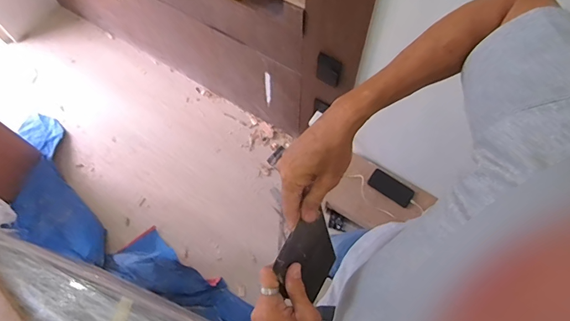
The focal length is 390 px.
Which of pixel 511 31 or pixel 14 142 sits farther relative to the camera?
pixel 14 142

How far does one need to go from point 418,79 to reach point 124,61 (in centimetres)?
182.1

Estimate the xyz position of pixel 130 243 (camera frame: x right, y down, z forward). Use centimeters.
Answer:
(-62.2, 33.5, 155.3)

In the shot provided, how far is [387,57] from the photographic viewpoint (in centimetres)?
105.1

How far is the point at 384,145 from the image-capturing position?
1.545 meters

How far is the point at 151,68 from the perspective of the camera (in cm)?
192.7

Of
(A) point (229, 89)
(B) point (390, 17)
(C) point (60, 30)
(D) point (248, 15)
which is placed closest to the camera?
(B) point (390, 17)

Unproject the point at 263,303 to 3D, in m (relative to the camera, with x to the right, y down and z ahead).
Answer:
(-0.023, 0.153, 0.414)

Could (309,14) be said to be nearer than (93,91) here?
Yes

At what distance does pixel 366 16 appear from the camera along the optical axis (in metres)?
0.972

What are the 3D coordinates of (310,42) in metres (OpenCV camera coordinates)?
(0.077, -0.353, 1.159)

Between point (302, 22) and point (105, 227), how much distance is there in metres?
1.151

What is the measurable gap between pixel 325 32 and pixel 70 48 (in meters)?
1.449

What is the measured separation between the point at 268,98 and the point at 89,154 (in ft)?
2.784

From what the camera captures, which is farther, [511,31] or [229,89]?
[229,89]

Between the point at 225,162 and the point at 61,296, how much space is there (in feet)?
3.303

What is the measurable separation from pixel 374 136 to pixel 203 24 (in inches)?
30.78

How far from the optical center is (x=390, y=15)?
93.9 centimetres

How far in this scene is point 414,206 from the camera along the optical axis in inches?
58.97

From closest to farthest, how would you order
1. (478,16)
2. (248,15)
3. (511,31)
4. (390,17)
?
1. (511,31)
2. (478,16)
3. (390,17)
4. (248,15)

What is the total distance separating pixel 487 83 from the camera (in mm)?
334

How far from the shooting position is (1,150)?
1.411 meters

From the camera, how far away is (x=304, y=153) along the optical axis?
1.352 ft
